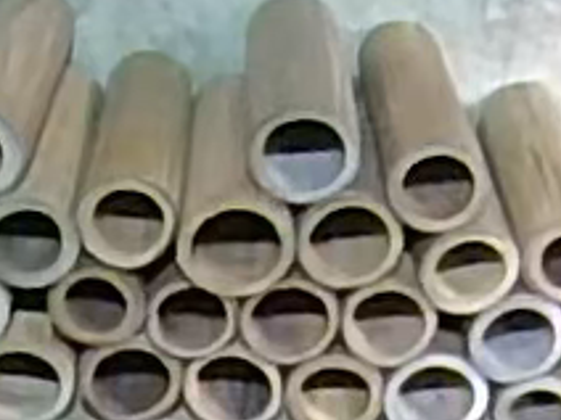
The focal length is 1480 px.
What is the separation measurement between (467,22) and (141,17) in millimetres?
198

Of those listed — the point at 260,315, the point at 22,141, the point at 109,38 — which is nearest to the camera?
the point at 22,141

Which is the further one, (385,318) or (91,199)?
(385,318)

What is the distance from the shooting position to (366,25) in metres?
0.904

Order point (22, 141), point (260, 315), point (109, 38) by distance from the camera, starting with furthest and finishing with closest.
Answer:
point (109, 38) → point (260, 315) → point (22, 141)

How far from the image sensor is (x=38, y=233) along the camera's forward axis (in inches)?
30.50

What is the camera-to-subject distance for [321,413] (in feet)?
2.734

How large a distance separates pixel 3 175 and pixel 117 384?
16.0cm

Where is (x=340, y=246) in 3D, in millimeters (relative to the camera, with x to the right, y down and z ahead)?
(32, 20, 798)

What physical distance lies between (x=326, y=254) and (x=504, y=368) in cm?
12.1

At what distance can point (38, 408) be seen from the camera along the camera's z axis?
32.64 inches

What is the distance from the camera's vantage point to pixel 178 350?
81.5 centimetres

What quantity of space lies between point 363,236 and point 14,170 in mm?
185

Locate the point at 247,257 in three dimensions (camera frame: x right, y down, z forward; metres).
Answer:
(-0.018, 0.026, 0.801)

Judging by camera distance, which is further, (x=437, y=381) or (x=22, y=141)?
(x=437, y=381)

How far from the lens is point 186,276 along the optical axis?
782mm

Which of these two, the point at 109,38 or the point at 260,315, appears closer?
the point at 260,315

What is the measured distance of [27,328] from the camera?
80.8cm

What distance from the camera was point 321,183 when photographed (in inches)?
30.76

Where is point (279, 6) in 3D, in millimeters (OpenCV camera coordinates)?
(-1, -122, 895)

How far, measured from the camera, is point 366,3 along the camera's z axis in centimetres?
90.0

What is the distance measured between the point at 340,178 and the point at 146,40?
8.01 inches

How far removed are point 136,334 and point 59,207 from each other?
8.7cm
